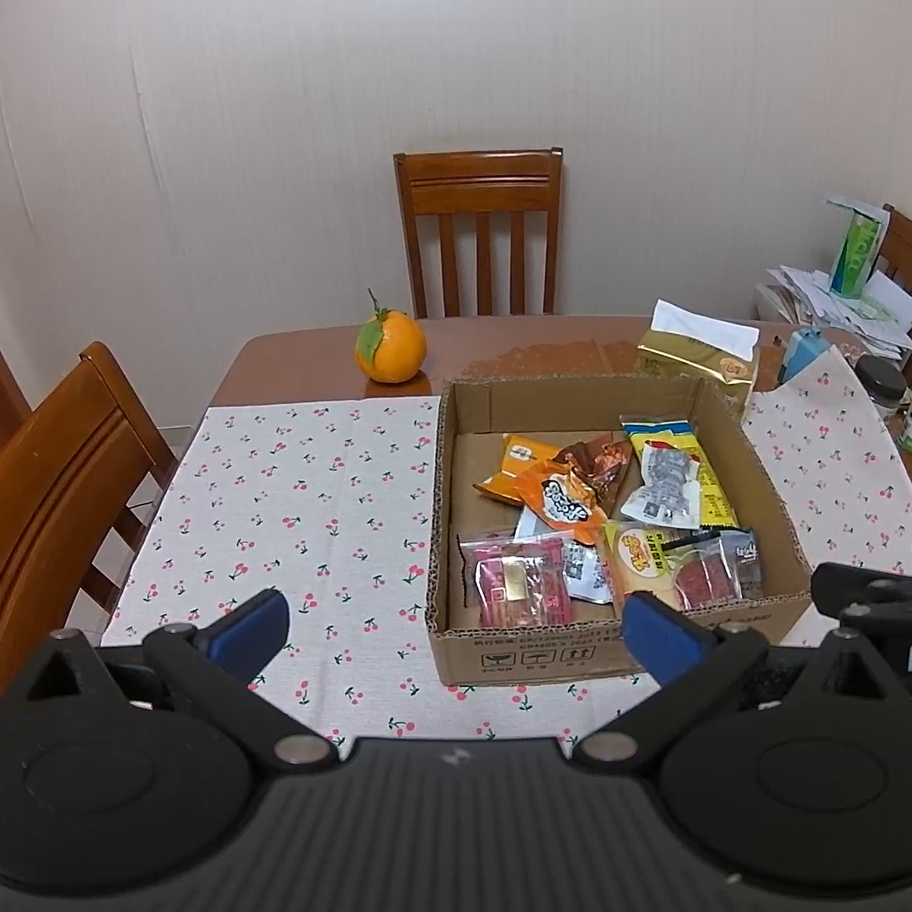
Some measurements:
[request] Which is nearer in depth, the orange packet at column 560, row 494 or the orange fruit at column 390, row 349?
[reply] The orange packet.
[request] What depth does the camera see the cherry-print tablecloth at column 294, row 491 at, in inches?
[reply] 18.7 inches.
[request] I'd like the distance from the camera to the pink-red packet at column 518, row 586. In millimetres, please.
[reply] 330 millimetres.
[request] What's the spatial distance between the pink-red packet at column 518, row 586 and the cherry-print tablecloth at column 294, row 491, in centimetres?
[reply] 24.7 centimetres.
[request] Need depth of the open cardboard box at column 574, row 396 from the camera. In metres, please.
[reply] 0.470 metres.
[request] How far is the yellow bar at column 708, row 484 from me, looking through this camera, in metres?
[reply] 0.409 metres.
